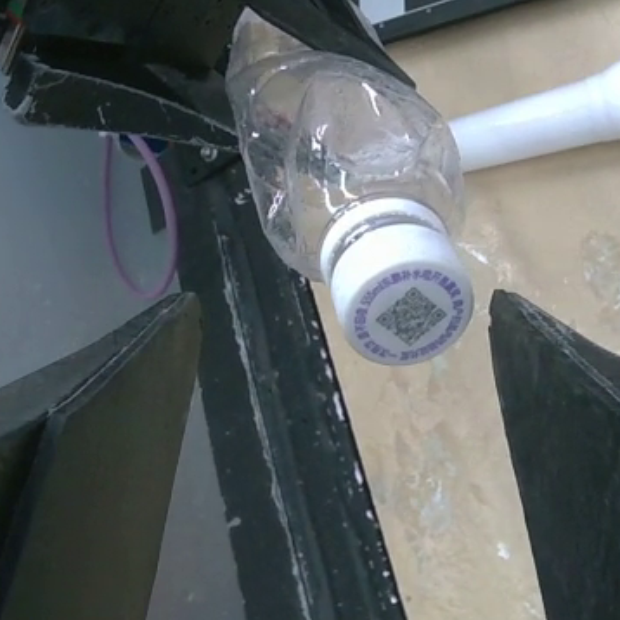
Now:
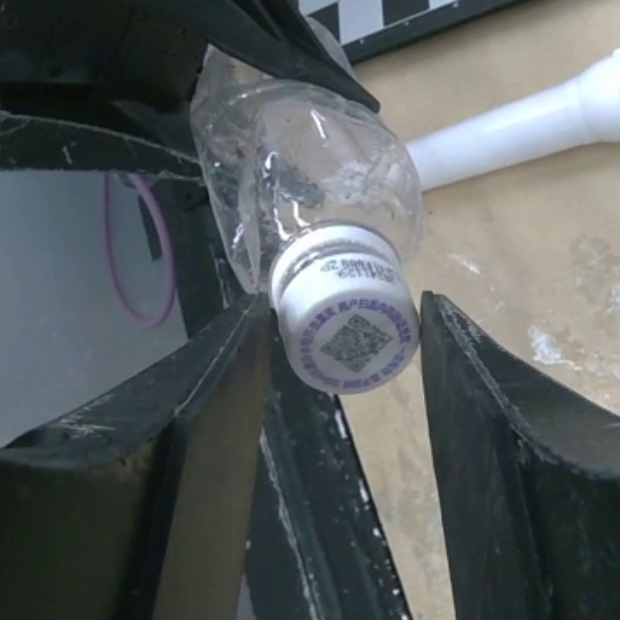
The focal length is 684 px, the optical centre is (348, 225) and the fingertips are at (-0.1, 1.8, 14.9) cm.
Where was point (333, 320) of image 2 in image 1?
[387, 291]
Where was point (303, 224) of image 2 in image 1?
[351, 197]
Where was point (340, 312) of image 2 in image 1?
[394, 283]
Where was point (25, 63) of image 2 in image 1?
[66, 17]
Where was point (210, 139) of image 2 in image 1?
[250, 107]
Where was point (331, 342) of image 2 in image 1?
[387, 313]
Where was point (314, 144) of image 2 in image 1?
[365, 117]
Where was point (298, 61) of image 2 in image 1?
[340, 35]
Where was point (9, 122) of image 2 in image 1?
[48, 76]
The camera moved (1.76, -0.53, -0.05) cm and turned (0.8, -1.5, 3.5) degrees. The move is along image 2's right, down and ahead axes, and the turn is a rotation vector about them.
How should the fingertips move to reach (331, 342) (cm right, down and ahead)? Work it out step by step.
In image 1: (387, 313)
Lens distortion: small
Corrected for the turn = (387, 313) rotated by (-0.8, 1.5, -3.5) degrees = (411, 320)
Disparity in x = 411 - 331 = 80 px
Pixels from centre = 411 - 348 = 63 px
Depth = (focal length · move right - pixels from centre · move ahead) / disparity = (684 · 1.76 - 63 · (-0.05)) / 80 = (1203.84 - (-3.15)) / 80 = 1206.99 / 80 = 15.1 cm
Right of the camera = (x - centre x) · depth / focal length = (331 - 348) · 15.1 / 684 = -0.4 cm
Down from the camera = (y - centre y) · depth / focal length = (342 - 225) · 15.1 / 684 = 2.6 cm
From the fingertips = (right, down, depth) - fingertips = (-0.4, 2.6, 15.1) - (-0.1, 1.8, 14.9) = (-0.3, 0.8, 0.2) cm
Would closing now pinch that exact spot? yes
